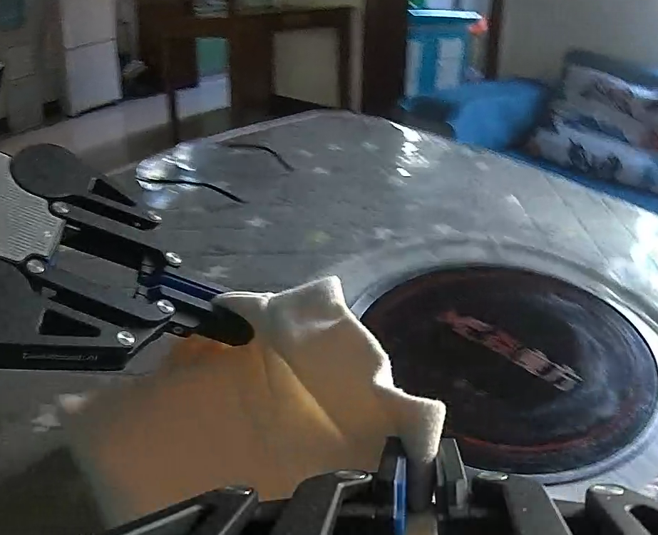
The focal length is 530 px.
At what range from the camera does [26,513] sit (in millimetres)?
248

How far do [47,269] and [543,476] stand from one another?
0.274m

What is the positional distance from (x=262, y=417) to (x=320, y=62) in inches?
121.82

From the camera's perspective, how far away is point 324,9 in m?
2.716

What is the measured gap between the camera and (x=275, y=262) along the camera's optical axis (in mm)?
471

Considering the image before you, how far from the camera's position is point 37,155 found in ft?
0.804

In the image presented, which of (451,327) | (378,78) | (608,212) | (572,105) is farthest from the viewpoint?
(378,78)

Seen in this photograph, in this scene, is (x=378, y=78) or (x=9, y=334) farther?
(x=378, y=78)

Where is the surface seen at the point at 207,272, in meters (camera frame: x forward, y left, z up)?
(0.462, 0.108, -0.003)

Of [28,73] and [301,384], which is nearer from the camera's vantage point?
[301,384]

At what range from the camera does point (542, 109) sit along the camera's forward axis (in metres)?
1.814

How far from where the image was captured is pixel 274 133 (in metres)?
0.816

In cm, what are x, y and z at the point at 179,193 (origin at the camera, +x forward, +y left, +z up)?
(62.6, 18.4, 9.1)

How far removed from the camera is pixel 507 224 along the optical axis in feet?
1.715

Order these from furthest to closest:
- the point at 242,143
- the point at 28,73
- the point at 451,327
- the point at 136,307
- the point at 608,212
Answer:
the point at 28,73 > the point at 242,143 > the point at 608,212 > the point at 451,327 > the point at 136,307

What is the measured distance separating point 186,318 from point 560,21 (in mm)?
2192

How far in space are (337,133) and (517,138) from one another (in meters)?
1.173

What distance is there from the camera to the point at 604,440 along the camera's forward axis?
0.277 meters

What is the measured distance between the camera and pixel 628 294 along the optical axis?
0.407 m

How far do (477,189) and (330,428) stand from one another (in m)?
0.484

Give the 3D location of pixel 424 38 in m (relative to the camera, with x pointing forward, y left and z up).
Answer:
(3.319, -0.590, 1.560)

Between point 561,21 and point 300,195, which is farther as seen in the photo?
point 561,21

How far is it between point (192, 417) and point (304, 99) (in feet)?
10.538
